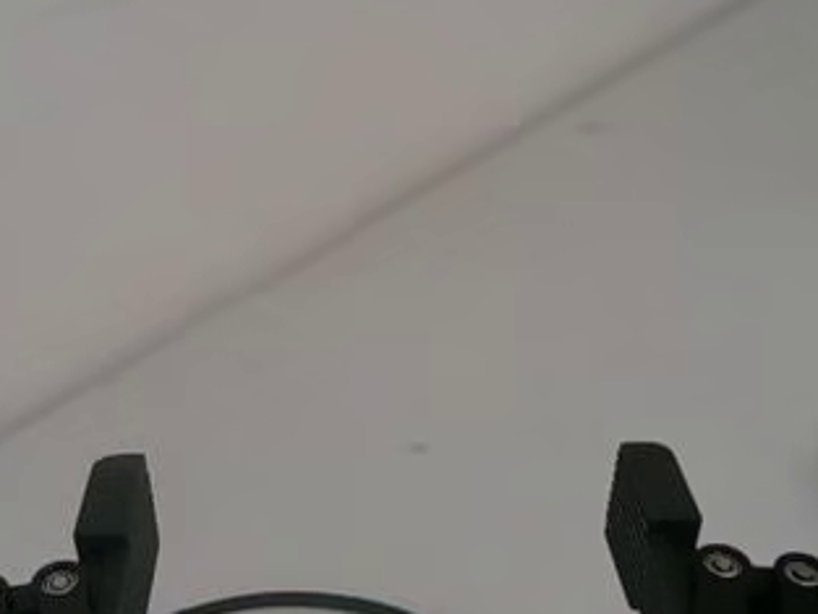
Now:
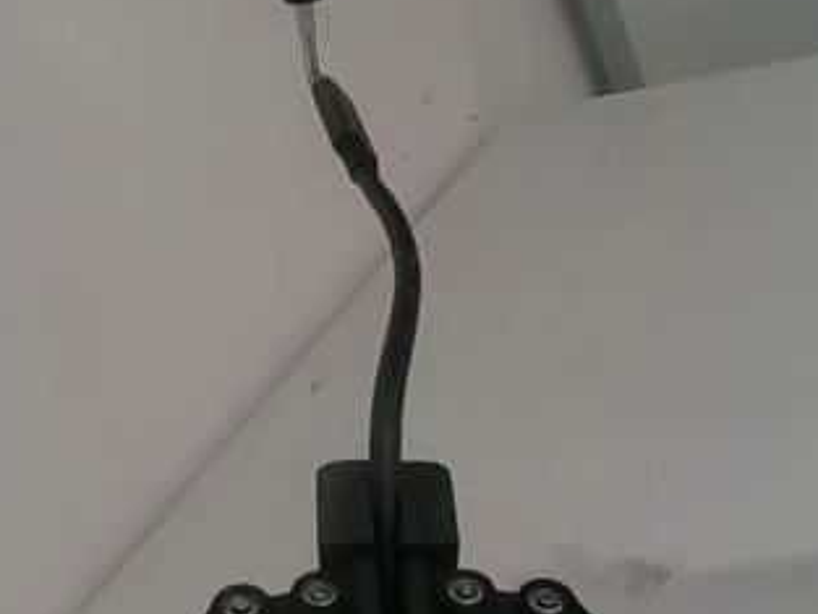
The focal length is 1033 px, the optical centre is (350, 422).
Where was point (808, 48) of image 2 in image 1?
out of view
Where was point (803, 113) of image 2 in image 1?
out of view
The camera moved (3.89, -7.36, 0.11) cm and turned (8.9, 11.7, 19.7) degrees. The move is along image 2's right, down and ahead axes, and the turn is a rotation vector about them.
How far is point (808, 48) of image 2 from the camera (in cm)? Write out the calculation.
In image 1: out of view, so can't triangulate
Depth ≈ 84.9 cm
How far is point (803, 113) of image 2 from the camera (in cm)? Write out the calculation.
In image 1: out of view, so can't triangulate
Depth ≈ 73.2 cm
